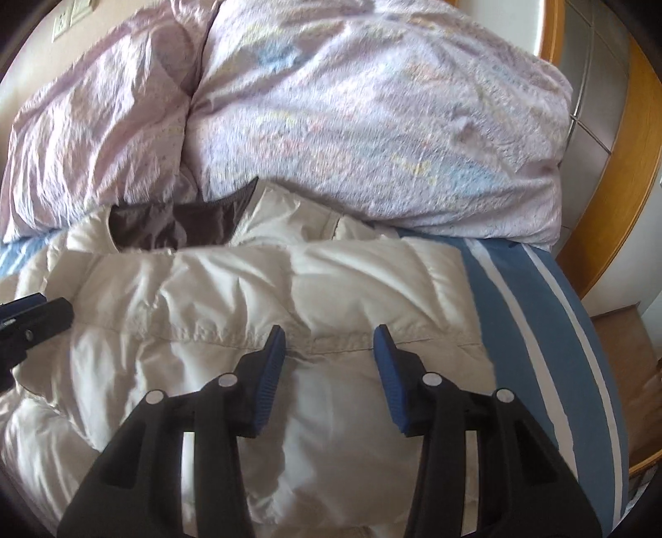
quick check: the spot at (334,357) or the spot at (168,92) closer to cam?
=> The spot at (334,357).
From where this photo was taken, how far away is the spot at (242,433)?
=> Roughly 6.3 centimeters.
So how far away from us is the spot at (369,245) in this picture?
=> Roughly 18.3 centimeters.
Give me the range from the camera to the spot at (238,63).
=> Roughly 20.3 centimeters.
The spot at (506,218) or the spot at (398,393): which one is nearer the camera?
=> The spot at (398,393).
